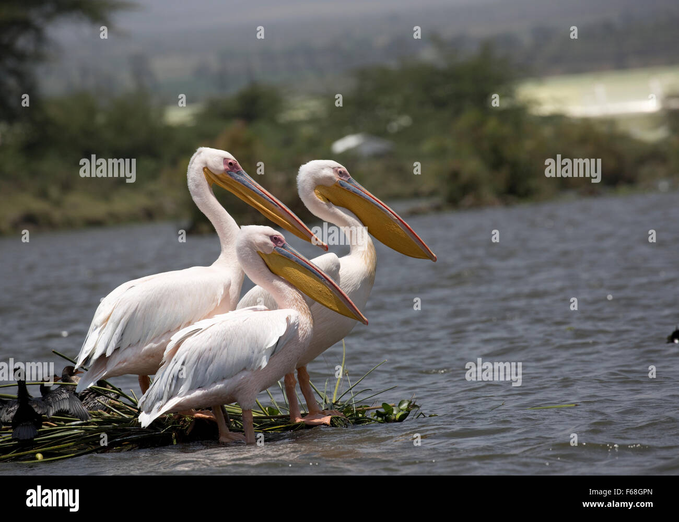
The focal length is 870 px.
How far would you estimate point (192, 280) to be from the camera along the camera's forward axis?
540 cm

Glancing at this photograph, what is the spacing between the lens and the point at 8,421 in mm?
5215

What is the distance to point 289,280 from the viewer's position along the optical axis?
17.5ft

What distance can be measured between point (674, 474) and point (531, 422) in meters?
1.25

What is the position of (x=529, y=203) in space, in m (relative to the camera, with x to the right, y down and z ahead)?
(6.62, -2.01, 30.17)

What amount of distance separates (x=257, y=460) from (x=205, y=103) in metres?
53.0

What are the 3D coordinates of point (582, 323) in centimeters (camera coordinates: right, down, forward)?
(254, 66, 903)

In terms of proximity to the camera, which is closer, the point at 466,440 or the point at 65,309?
the point at 466,440

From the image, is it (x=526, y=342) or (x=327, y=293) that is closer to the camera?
(x=327, y=293)

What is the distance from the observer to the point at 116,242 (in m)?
25.8

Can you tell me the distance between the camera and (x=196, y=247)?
2209 centimetres

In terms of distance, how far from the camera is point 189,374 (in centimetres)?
485

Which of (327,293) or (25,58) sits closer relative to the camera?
(327,293)

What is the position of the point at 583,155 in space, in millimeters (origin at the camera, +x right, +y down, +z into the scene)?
(9799, -4224, 34719)

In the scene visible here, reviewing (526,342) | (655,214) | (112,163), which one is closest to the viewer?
(526,342)

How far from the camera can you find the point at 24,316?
40.0ft

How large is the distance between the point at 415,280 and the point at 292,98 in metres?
50.8

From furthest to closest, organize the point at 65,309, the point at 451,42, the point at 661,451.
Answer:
the point at 451,42
the point at 65,309
the point at 661,451

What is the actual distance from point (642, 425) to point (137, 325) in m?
3.15

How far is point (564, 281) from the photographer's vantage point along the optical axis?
41.0ft

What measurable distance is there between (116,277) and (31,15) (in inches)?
966

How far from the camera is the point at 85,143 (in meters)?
44.6
